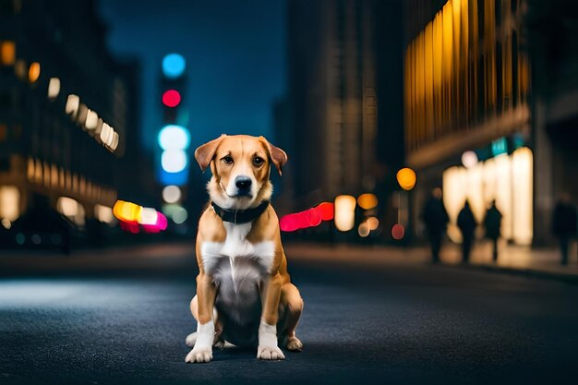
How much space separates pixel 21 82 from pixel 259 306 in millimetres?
59702

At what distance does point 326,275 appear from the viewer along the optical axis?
65.0 ft

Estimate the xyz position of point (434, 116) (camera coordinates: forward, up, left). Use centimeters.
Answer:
(5331, 452, -868)

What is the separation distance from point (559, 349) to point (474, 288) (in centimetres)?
760

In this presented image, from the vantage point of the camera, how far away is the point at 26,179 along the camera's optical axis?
6197cm

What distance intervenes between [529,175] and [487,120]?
20.0ft

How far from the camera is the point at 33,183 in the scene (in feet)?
211

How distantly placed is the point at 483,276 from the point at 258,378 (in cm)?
1352

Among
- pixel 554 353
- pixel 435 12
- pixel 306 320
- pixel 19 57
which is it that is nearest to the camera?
pixel 554 353

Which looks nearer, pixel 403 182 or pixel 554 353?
pixel 554 353

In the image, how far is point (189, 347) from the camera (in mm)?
7645

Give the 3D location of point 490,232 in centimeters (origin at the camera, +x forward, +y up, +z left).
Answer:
(2469, -110, -557)

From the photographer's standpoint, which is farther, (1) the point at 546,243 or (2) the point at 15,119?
(2) the point at 15,119

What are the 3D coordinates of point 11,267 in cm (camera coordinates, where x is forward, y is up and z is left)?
(2320, -194, 721)

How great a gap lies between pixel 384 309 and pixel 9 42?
184ft

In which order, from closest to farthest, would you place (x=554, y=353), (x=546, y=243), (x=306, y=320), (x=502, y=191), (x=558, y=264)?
(x=554, y=353) → (x=306, y=320) → (x=558, y=264) → (x=546, y=243) → (x=502, y=191)

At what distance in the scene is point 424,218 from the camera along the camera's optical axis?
25625mm

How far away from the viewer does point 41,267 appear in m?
23.3

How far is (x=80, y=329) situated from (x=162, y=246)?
47956 mm

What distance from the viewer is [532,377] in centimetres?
613

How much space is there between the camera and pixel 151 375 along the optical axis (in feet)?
20.3

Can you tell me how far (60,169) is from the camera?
76.8 metres

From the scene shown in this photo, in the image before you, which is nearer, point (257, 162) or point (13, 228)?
point (257, 162)
